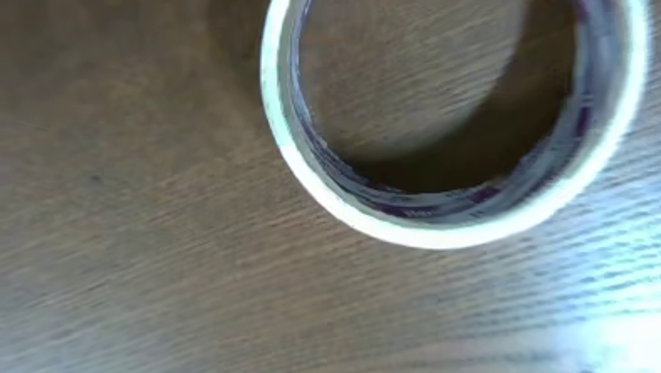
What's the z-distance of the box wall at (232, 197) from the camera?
Not in this picture
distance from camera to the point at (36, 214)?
17.5 centimetres
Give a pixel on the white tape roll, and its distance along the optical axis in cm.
(455, 73), 15.4 centimetres
